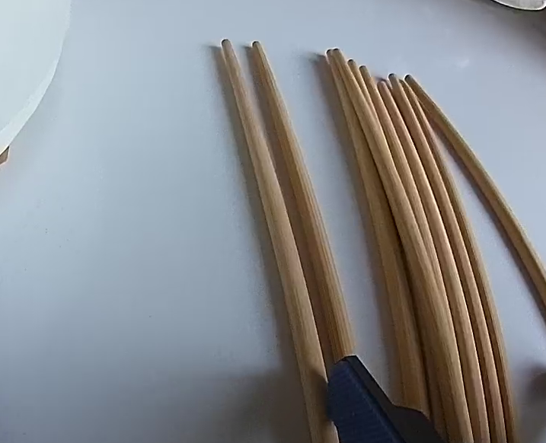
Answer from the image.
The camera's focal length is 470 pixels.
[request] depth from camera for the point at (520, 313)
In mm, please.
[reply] approximately 160 millimeters
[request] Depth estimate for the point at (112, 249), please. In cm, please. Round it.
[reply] approximately 14 centimeters
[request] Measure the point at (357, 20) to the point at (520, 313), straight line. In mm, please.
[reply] approximately 185 millimeters
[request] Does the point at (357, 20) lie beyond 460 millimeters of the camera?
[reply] no
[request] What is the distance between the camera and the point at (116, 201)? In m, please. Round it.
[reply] approximately 0.15 meters
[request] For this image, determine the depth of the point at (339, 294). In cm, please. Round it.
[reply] approximately 14 centimeters
